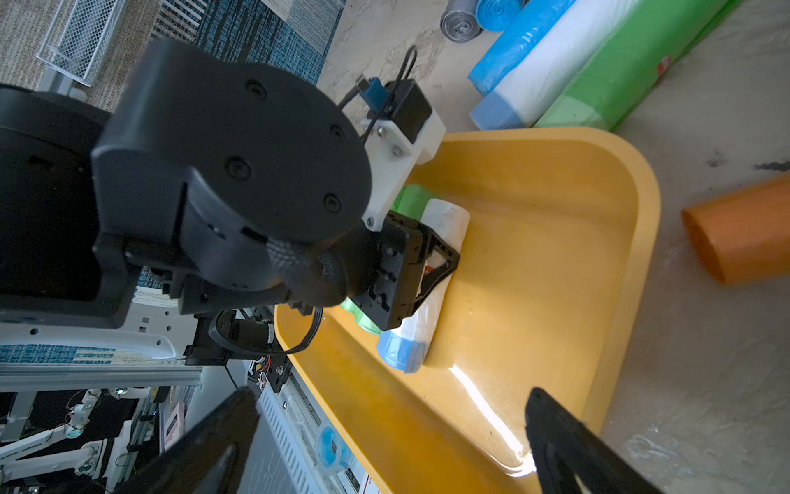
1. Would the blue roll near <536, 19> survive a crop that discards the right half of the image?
No.
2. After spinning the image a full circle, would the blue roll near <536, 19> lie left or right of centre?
Right.
